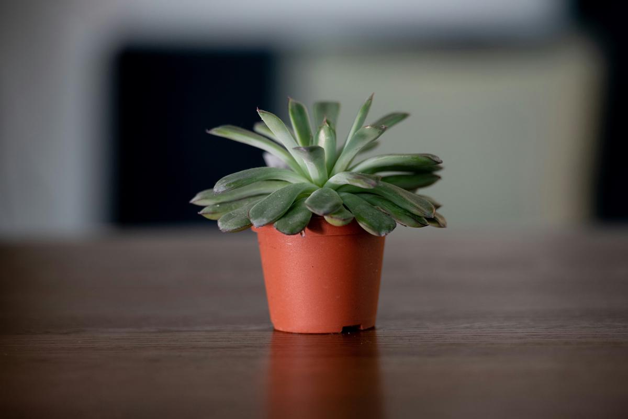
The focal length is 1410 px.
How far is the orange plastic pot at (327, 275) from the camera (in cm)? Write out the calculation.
Edges: (261, 265), (383, 265)
Actual size ≈ 4.8 cm
Size in the image = 383 − 261 = 122 px
Distance = focal length × actual size ÷ size in the image = 1410 × 4.8 ÷ 122 = 55.5 cm
